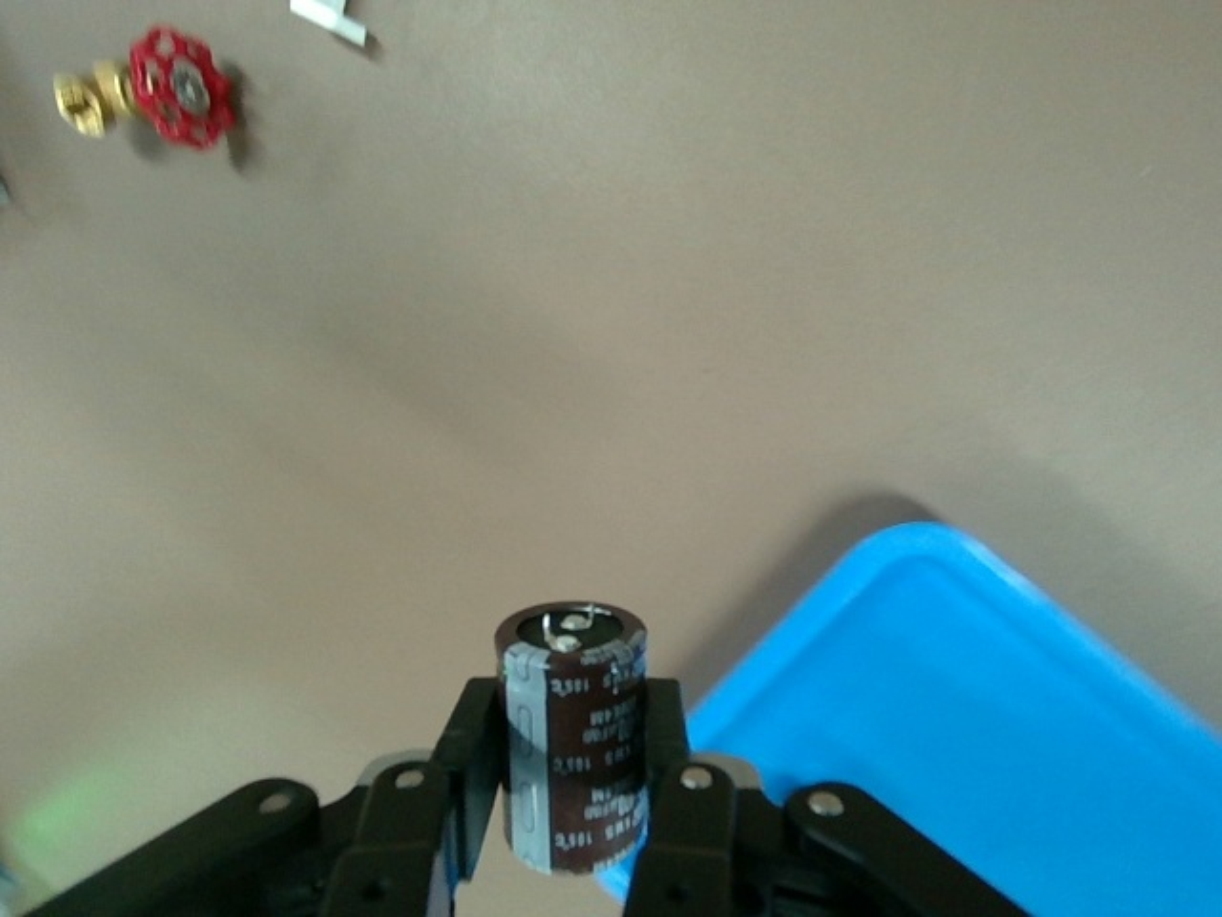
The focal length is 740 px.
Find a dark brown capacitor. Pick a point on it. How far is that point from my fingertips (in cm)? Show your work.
Where the fingertips would meet: pixel (570, 746), depth ≈ 16.4 cm
Dark brown capacitor: pixel (575, 763), depth ≈ 13.7 cm
Ahead = object depth − fingertip depth = 13.7 − 16.4 = -2.7 cm
Right of the fingertips ≈ 0.3 cm
Down from the fingertips ≈ -0.7 cm
Total distance = √(ahead² + right² + down²) = √((-2.7)² + 0.3² + (-0.7)²) = 2.8 cm
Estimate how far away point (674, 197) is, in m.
0.340
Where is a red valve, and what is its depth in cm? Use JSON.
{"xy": [180, 85], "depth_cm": 34.2}
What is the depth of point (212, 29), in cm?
36.7
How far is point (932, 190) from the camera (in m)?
0.317
